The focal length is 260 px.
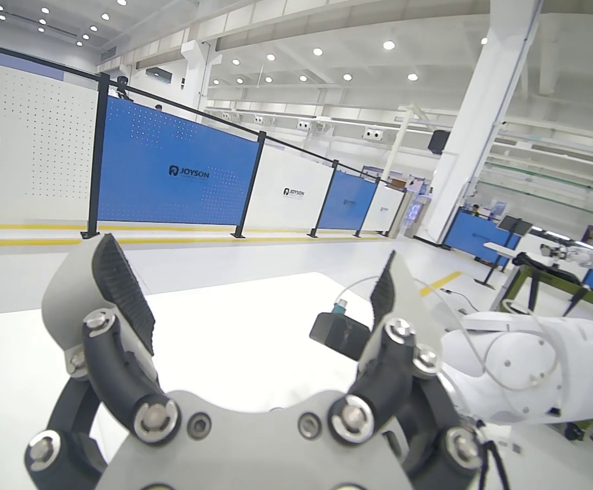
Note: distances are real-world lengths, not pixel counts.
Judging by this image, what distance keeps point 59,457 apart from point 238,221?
9.732 feet

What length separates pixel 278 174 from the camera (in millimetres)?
3085

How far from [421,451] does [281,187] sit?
3.243m

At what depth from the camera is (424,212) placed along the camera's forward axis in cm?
629.0

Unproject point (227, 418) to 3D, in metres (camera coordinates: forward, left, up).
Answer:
(0.071, 0.019, -0.049)

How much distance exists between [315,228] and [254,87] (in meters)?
6.365

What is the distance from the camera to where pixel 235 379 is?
1.337 ft

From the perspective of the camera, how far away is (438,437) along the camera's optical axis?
0.292 ft

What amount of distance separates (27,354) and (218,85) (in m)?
9.599

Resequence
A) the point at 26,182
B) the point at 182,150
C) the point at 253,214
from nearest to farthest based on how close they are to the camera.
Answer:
the point at 26,182 → the point at 182,150 → the point at 253,214

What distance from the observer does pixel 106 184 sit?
1806mm

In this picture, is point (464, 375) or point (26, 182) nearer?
point (464, 375)

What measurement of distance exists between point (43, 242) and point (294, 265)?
215.0 centimetres

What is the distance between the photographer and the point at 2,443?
0.202 meters

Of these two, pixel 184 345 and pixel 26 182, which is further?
pixel 26 182

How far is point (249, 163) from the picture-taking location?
8.826ft

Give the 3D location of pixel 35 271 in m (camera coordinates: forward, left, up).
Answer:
(1.332, 1.572, -0.161)

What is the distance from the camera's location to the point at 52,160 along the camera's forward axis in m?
1.544

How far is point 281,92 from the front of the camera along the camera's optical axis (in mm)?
8051

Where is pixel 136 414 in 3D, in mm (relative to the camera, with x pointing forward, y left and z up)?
(68, 46, -49)

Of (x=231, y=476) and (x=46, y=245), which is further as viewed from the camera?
(x=46, y=245)

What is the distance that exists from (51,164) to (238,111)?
7.553 metres

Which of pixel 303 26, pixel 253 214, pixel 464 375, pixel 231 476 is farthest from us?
pixel 303 26
